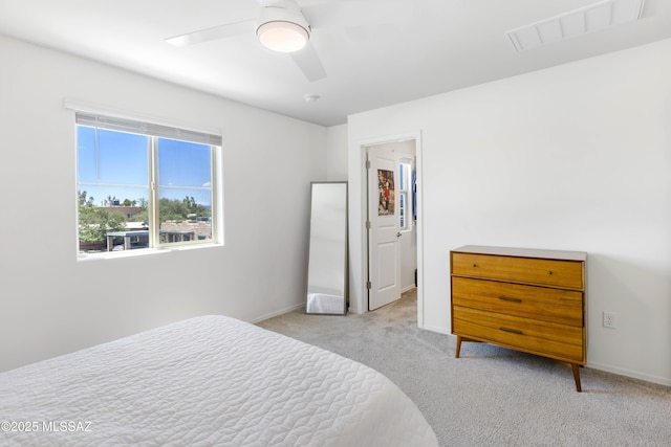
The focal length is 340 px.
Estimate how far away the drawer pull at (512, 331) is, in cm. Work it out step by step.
Endpoints: (498, 328), (523, 333)
Physical size ≈ 19.0 cm
Size in the image = √((523 − 498)² + (333 − 328)²) = 25 px
Distance = focal length × physical size / size in the image = 340 × 19.0 / 25 = 258.4 cm
